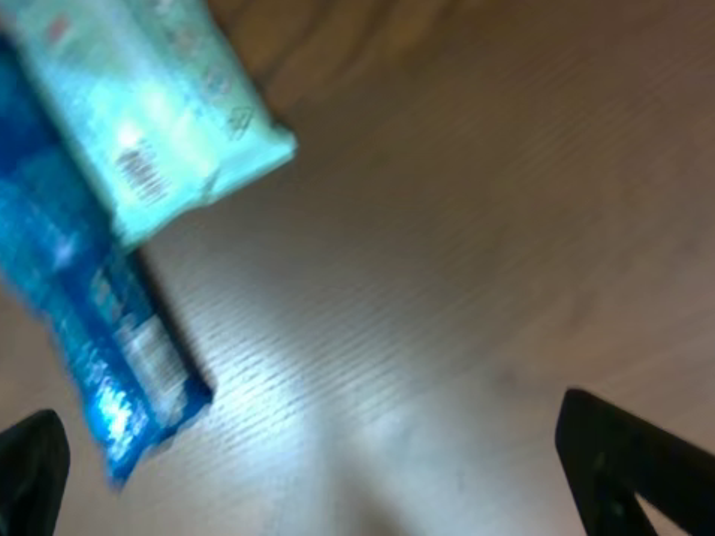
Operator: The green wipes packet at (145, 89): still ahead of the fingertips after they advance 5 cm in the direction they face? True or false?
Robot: True
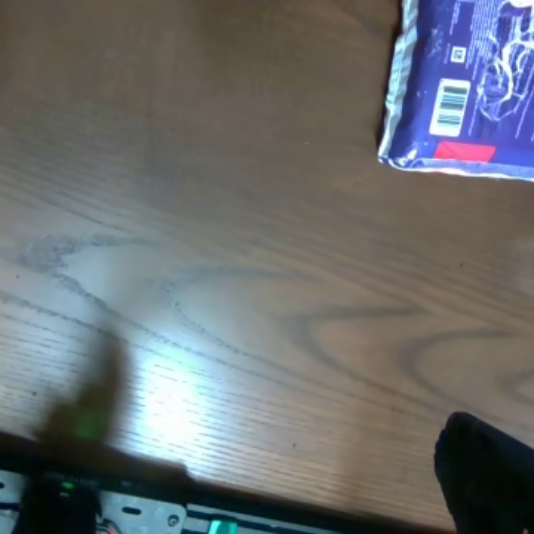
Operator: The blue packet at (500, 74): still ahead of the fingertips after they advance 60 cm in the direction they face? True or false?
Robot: False
